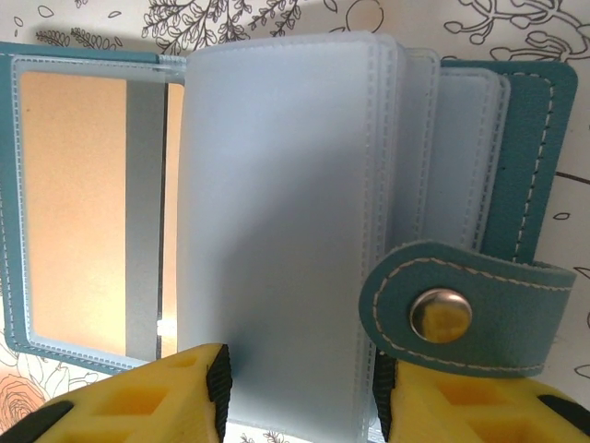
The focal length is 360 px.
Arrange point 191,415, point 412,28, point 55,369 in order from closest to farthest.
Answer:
point 191,415, point 412,28, point 55,369

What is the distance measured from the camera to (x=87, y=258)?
115 millimetres

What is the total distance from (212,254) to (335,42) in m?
0.06

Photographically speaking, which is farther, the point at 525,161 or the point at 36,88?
the point at 36,88

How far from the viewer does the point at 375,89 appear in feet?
0.24

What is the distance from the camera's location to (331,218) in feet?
0.27

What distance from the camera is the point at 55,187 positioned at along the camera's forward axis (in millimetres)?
113

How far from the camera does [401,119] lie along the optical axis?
76 millimetres

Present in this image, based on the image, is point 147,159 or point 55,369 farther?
point 55,369

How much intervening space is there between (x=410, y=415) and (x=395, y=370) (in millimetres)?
11

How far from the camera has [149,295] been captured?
111 millimetres

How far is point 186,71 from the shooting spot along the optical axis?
3.52 inches

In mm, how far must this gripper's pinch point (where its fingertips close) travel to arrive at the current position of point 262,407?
19

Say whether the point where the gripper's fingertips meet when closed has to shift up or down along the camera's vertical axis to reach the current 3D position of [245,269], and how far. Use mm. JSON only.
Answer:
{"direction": "up", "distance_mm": 24}

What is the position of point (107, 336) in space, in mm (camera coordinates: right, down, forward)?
(-63, 38, 119)

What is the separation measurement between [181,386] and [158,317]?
0.159 feet

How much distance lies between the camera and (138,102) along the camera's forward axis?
99 millimetres

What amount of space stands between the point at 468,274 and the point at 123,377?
0.07 metres

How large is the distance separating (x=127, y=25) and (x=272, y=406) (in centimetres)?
12.0

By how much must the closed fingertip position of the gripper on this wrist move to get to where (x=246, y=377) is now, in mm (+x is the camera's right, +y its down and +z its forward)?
(-15, 7, 4)

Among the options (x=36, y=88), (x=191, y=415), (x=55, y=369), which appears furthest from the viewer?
(x=55, y=369)

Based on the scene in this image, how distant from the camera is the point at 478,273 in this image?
0.217 ft

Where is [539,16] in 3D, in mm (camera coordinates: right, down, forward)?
(51, -43, 76)

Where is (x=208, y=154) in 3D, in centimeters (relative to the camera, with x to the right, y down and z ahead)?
(-2.2, -1.6, 8.8)

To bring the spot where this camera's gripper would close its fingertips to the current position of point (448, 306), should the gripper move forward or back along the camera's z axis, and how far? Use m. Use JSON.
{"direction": "back", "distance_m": 0.027}

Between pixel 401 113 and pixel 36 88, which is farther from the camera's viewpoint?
pixel 36 88

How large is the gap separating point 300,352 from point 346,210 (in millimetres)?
38
